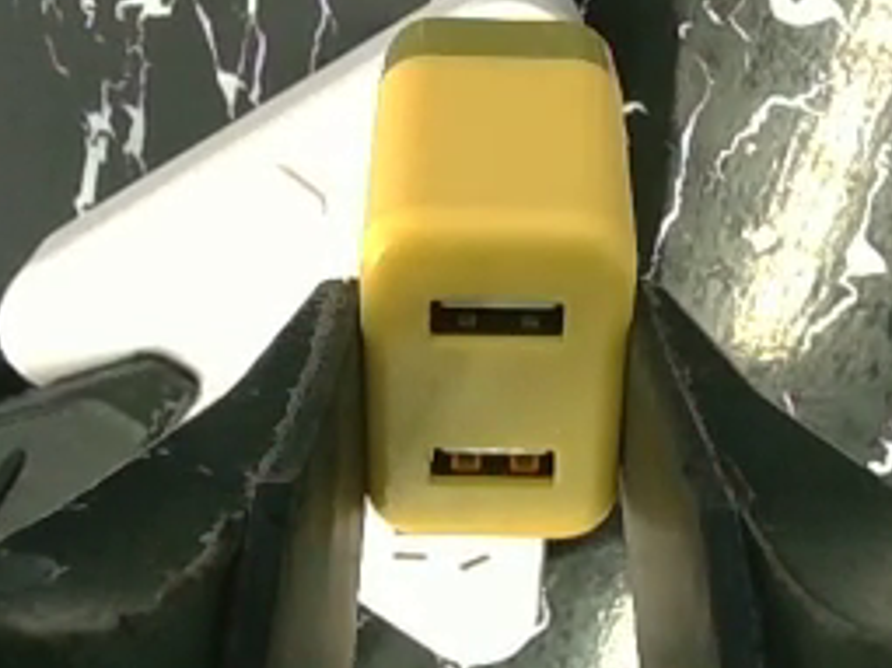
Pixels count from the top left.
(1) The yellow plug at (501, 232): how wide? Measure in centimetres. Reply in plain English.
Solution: The yellow plug at (501, 232) has a width of 2.5 centimetres.
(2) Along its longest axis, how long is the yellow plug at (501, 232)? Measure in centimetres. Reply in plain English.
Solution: Based on the photo, the length of the yellow plug at (501, 232) is estimated at 5.4 centimetres.
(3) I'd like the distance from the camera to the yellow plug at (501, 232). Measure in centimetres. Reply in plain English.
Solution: From the viewpoint of this photo, the yellow plug at (501, 232) is 12.5 centimetres away.
